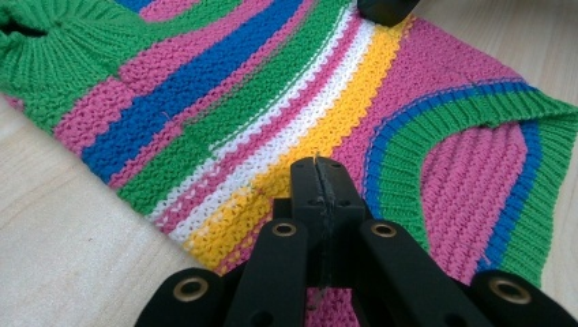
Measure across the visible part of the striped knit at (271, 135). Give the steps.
True span ≈ 22.8 cm
Edges: (39, 126), (570, 147)
Span in the image = √((570 − 39)² + (147 − 126)²) = 531 px
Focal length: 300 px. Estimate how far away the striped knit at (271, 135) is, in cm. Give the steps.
Depth = focal length × true span / span in the image = 300 × 22.8 / 531 = 12.9 cm
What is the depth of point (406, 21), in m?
0.159
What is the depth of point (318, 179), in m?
0.086
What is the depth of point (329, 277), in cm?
7.4
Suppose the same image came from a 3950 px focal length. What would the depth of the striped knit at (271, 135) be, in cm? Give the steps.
Depth = focal length × true span / span in the image = 3950 × 22.8 / 531 = 169.6 cm
